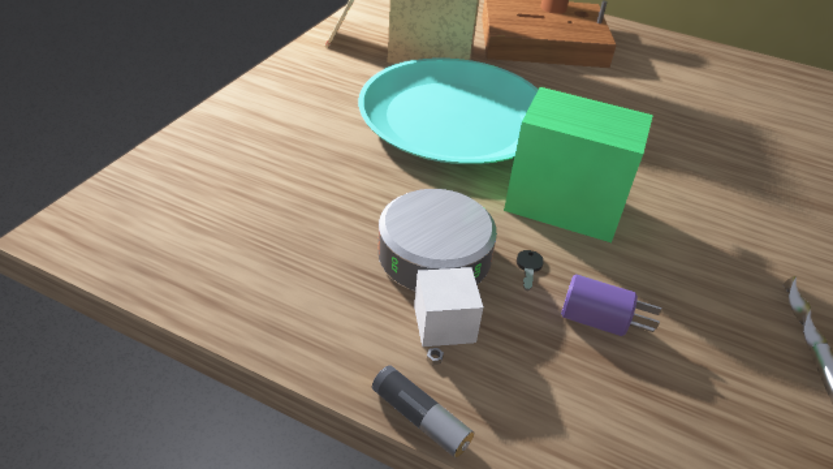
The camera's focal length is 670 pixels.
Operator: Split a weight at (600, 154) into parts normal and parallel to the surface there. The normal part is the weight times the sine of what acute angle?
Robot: 0°
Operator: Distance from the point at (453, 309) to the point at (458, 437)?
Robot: 8.0cm
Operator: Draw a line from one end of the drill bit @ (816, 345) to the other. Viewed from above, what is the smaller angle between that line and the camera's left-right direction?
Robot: 84°
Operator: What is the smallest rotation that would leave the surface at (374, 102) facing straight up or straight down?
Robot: 30°
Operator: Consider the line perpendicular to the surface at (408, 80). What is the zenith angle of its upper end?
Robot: 25°
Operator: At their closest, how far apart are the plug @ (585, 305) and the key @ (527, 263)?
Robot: 2.5cm
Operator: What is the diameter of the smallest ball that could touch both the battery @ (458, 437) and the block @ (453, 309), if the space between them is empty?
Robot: 3.2cm
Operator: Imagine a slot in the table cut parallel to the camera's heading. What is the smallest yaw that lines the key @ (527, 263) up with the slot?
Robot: 1°
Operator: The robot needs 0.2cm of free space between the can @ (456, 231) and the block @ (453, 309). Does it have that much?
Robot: yep
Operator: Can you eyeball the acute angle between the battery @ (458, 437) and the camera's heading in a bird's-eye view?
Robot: 51°
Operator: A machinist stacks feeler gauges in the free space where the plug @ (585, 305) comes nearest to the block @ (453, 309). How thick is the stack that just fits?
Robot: 6.2cm
